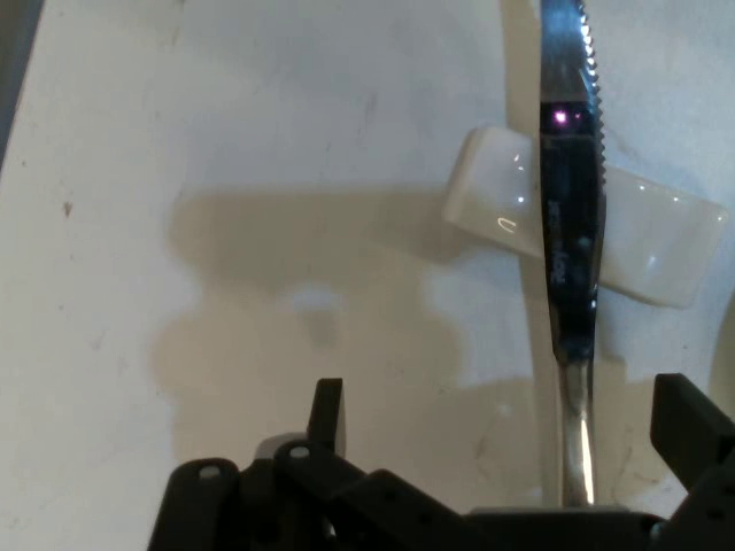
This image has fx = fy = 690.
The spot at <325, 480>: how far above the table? 11 centimeters
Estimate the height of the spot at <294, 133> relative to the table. 0 centimeters
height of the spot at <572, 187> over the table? 2 centimeters
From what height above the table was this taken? 22 centimeters
